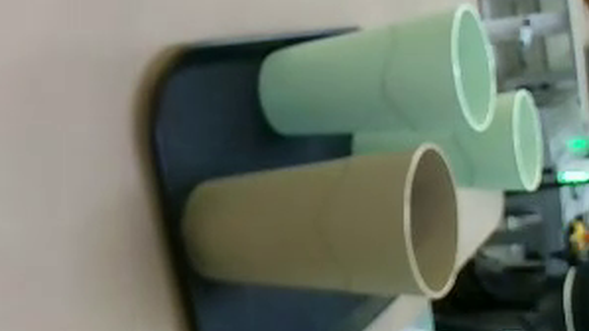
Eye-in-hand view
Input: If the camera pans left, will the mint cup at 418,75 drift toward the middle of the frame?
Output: no
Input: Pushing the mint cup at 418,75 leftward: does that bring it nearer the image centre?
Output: yes
